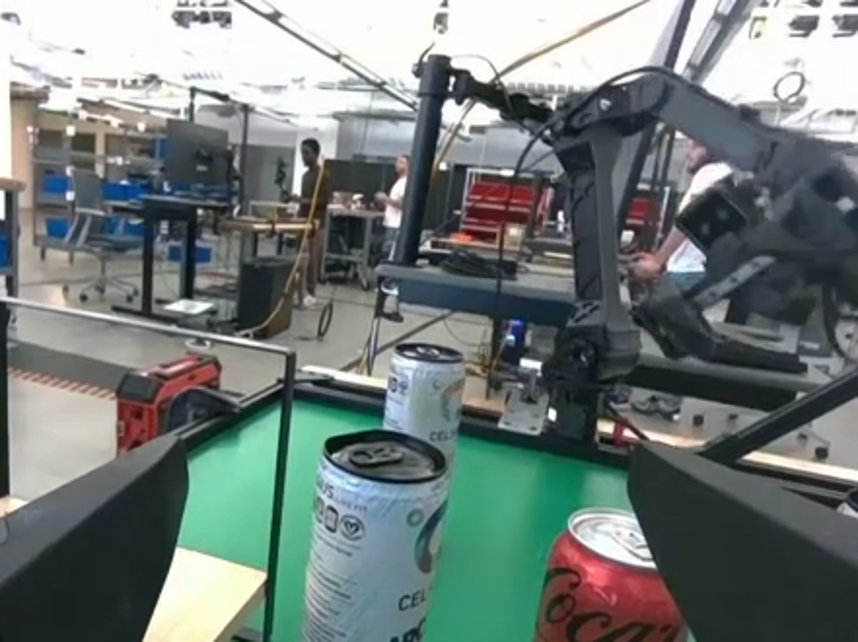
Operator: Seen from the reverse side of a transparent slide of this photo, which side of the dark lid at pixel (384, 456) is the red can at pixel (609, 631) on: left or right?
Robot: left
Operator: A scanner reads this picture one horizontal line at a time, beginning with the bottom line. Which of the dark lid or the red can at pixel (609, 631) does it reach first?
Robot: the red can
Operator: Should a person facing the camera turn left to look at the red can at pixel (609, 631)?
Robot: yes
